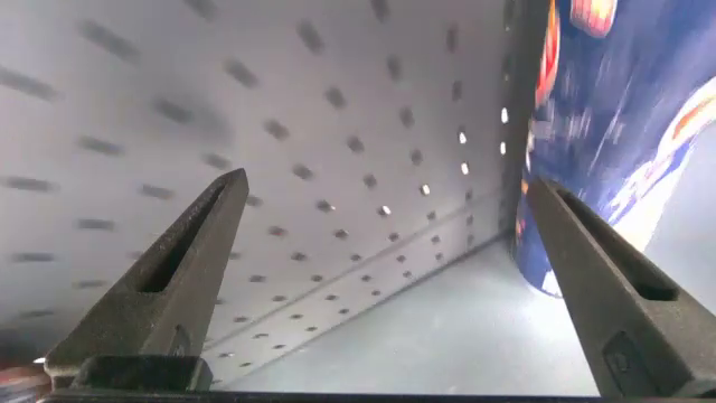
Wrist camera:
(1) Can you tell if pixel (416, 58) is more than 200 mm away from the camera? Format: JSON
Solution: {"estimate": false}
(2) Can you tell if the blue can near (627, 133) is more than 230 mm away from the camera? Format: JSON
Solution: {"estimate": false}
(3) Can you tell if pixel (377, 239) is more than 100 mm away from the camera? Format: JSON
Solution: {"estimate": true}
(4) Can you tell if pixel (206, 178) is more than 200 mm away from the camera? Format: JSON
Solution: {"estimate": false}
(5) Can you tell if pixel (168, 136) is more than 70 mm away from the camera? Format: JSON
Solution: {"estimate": true}
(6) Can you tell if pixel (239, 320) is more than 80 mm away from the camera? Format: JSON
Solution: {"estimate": true}
